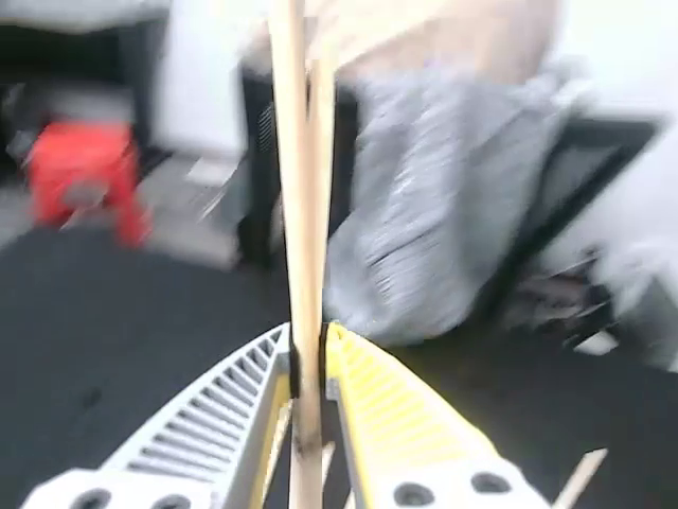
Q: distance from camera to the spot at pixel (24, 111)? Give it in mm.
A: 1780 millimeters
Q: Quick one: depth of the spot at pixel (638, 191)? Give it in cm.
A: 139.8 centimeters
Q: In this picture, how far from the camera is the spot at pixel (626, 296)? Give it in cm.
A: 134.4 centimeters
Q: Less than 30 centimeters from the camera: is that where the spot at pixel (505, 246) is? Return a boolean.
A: false
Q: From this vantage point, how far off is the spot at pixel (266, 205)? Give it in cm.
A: 61.3 centimeters
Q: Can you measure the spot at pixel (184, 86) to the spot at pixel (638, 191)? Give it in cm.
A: 162.8 centimeters
